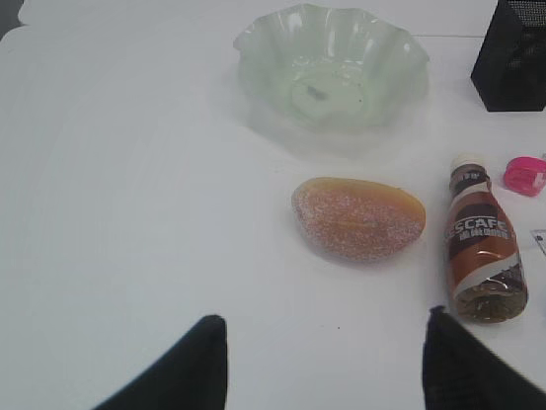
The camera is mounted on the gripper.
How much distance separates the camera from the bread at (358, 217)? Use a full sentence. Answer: From where the picture was taken, the bread at (358, 217) is about 389 millimeters away.
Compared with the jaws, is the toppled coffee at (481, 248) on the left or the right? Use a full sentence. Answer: To line up with the toppled coffee at (481, 248), the gripper must shift right.
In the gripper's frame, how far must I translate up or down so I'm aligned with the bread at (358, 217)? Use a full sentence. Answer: The gripper's vertical error to the bread at (358, 217), expressed in its own frame, is 64 millimeters down.
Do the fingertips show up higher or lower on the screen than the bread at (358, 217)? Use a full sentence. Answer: In the photo, the fingertips appear lower than the bread at (358, 217).
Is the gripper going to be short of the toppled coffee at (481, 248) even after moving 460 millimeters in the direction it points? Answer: No
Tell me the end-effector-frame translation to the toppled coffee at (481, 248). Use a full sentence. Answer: Using the gripper's own axes, the move from the fingertips to the toppled coffee at (481, 248) is 126 millimeters to the right, 85 millimeters down and 249 millimeters forward.
